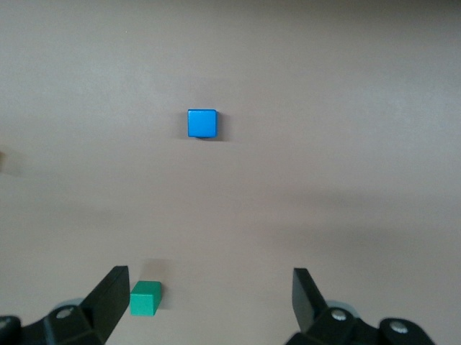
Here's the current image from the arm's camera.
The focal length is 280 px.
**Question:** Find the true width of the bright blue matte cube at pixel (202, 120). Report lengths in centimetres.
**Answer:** It measures about 5.2 cm.

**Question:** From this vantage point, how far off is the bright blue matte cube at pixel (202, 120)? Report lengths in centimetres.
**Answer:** The camera is 50.3 cm from the bright blue matte cube at pixel (202, 120).

